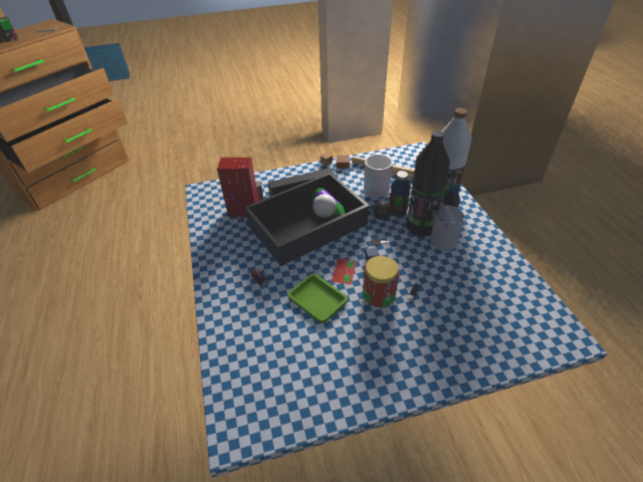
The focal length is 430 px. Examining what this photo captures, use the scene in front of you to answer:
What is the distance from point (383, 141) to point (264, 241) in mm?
1818

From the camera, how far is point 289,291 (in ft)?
3.601

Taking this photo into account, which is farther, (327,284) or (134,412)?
(134,412)

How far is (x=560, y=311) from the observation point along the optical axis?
1.046m

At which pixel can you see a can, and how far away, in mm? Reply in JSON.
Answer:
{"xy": [446, 228], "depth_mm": 1141}

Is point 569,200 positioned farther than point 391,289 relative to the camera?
Yes

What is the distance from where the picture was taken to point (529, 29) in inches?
70.11

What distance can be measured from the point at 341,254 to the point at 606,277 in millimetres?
1436

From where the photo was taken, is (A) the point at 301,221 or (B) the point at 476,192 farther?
(B) the point at 476,192

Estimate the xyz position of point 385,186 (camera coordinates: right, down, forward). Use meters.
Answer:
(0.201, -0.173, 1.355)

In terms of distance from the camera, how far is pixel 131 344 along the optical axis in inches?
68.96

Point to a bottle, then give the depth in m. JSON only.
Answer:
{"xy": [428, 186], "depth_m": 1.121}

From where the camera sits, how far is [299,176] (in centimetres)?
140.1

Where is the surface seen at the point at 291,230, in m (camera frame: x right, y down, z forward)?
(-0.088, -0.031, 1.276)

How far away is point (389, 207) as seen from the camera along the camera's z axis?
4.166ft

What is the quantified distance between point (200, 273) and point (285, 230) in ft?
0.905

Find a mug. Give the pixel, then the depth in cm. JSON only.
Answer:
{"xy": [377, 177], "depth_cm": 132.4}

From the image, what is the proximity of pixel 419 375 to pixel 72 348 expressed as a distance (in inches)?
58.03

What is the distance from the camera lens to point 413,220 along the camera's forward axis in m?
1.222

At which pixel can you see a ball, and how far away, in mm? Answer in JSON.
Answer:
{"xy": [382, 210], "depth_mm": 1262}

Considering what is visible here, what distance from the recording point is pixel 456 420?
4.911 feet
